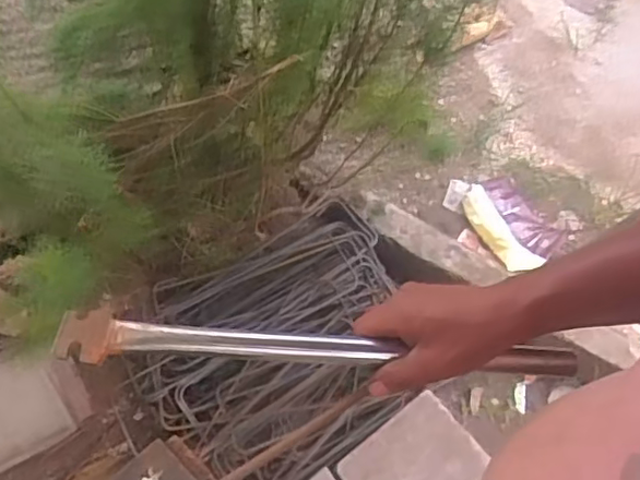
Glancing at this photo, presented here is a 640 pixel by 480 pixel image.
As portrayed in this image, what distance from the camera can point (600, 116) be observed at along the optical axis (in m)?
1.819

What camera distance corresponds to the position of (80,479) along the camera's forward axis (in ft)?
4.158

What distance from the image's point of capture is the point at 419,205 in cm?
159.0

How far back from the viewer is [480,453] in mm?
1246

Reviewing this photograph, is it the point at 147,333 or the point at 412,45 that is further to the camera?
the point at 412,45

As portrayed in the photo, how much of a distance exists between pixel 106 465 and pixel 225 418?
260mm

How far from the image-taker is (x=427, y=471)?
127.2 cm

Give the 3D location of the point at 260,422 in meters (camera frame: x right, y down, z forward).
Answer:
(-0.120, 0.367, 1.313)

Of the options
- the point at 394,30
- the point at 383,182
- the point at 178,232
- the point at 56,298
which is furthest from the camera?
the point at 394,30

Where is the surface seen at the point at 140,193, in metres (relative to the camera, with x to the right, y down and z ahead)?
(-0.355, -0.092, 1.289)

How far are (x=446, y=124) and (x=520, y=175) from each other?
23.7 cm

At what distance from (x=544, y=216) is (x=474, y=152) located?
0.811 ft

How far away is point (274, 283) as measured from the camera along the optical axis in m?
1.417

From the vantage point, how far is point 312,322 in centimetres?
138.2

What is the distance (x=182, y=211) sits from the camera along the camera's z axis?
1.388 m

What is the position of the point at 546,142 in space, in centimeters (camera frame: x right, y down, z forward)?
(61.6, -26.6, 177.6)

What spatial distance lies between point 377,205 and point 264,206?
267 mm

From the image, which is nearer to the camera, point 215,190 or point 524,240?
point 215,190

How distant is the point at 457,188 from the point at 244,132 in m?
0.568

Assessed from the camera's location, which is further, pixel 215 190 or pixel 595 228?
pixel 595 228

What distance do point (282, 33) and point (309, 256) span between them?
1.601 ft

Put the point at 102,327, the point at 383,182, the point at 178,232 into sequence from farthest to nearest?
the point at 383,182 > the point at 178,232 > the point at 102,327

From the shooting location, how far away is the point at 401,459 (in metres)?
1.277
